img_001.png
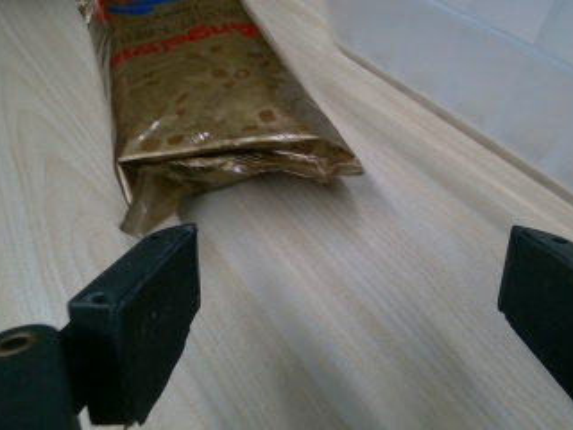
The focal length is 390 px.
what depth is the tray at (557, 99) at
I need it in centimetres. 11.5cm
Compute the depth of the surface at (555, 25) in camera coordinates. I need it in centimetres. 18.9cm
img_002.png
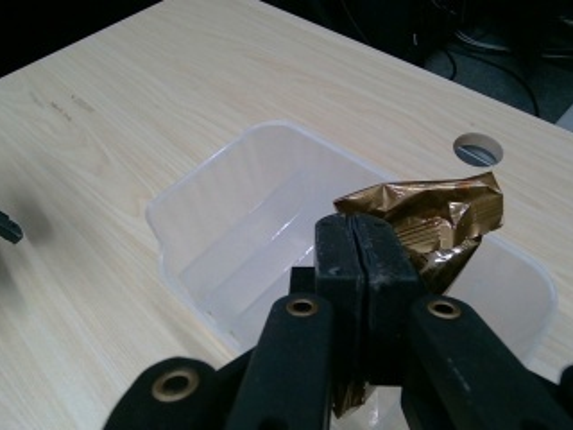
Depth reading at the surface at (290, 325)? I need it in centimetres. 6.6cm
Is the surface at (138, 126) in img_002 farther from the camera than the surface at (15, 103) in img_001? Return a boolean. True
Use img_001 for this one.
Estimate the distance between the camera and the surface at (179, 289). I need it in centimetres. 8.3cm
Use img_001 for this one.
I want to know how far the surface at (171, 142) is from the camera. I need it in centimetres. 14.2cm
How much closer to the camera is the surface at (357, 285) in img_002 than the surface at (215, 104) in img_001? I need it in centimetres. 7.3cm
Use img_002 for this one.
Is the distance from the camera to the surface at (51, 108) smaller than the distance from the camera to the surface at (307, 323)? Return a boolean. False
